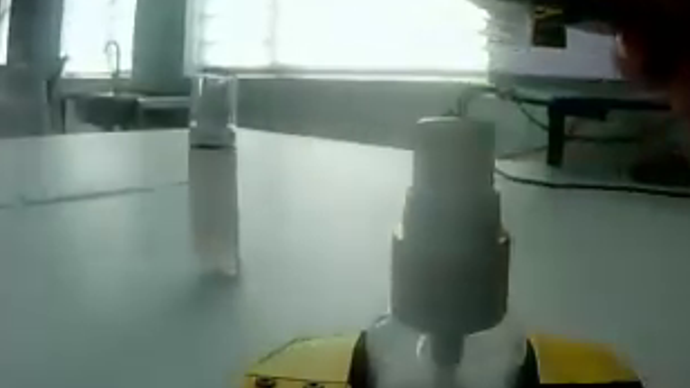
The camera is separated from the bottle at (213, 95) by 26.1 centimetres.
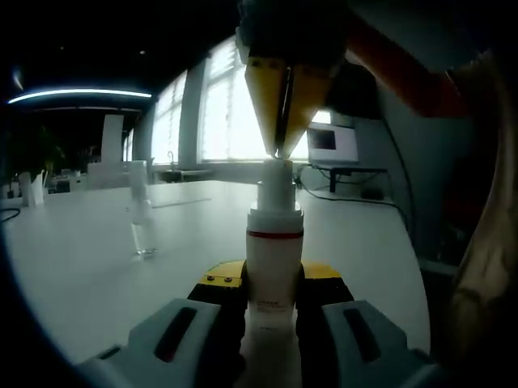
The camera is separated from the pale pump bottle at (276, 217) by 7.8 centimetres.
